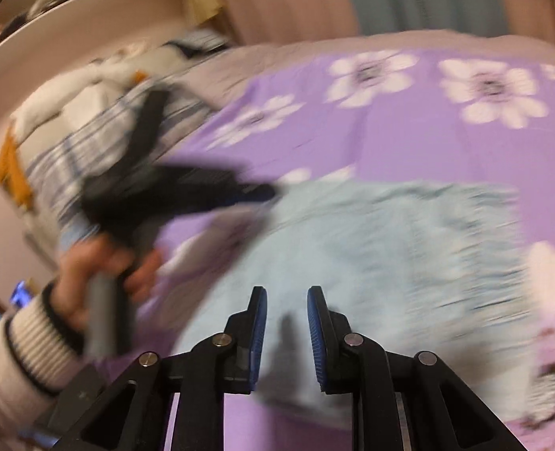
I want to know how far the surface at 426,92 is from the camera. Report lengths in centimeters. 33.9 centimeters.
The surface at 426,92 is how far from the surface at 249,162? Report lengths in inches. 13.9 inches.
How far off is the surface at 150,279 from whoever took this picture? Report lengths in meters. 0.159 meters.
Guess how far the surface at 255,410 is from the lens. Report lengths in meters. 0.126 meters.
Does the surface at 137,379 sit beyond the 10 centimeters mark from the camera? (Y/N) N.
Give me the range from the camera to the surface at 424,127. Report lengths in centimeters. 29.1 centimeters.
